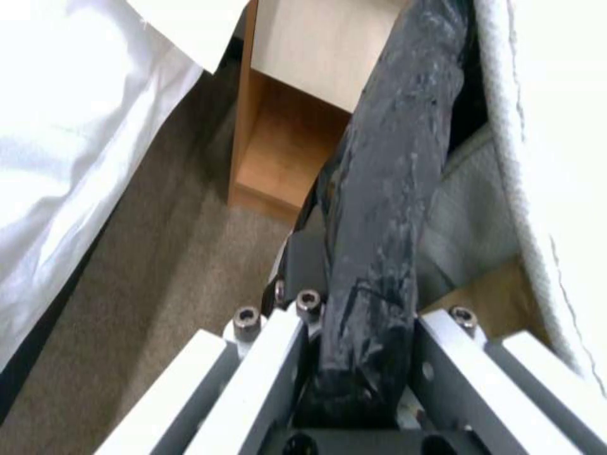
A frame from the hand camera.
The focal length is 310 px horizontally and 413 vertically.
[request] Now find how far the spot at pixel [110, 289] is from the spot at pixel [52, 405]. [centimeters]
[reply] 15.5 cm
[request] Now find how far the spot at pixel [355, 84] is from the spot at pixel [150, 359]. [centimeters]
[reply] 49.0 cm
[request] Now find how far the spot at pixel [164, 411] is from the spot at pixel [413, 219]. [centimeters]
[reply] 6.9 cm
[request] please estimate depth for the spot at pixel [164, 411]
[centimeters]
[reply] 6.5 cm
